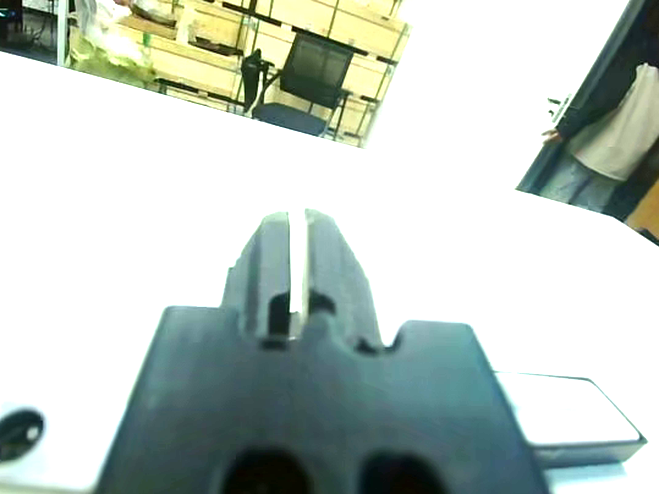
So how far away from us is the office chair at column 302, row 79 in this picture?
2.45 m
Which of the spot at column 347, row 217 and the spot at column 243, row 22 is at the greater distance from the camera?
the spot at column 243, row 22
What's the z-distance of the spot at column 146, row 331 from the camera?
0.18 m
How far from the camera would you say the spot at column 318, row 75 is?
2.45 m
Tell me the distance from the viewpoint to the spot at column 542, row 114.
2.66 m
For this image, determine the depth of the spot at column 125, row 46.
2.04 m
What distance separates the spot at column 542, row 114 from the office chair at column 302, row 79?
1.68 m
